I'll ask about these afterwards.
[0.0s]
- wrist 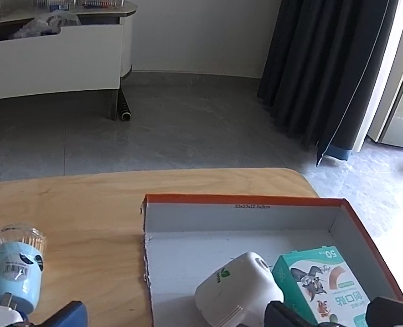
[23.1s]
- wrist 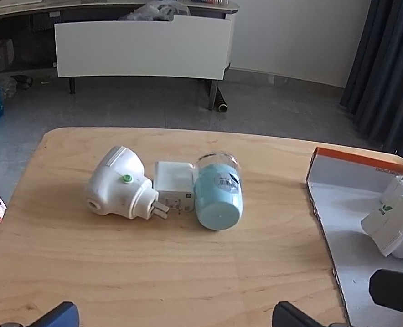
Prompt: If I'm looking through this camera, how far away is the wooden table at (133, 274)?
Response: Approx. 10.3 inches.

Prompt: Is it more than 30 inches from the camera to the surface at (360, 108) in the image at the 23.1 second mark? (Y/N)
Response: Y.

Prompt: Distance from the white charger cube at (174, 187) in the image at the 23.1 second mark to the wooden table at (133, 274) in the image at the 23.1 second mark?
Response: Approx. 3.7 inches.

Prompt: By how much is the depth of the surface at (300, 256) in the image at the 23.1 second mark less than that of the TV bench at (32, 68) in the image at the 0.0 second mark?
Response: 26.4 inches.

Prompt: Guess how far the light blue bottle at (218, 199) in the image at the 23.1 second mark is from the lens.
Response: Approx. 11.5 inches.

